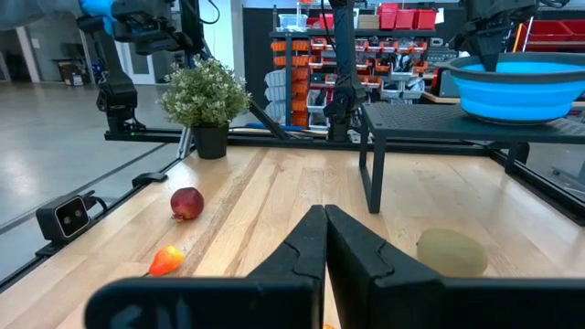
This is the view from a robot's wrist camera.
Is it true that the fruit near (187, 202) is anywhere but the left half of the image? -> no
If this photo were printed mirror-reversed across a two-page spread, which page would the blue bowl near (525, 94) be on, right or left? -> left
Should the camera pan left to bring the fruit near (187, 202) to the centre of the shot? -> yes
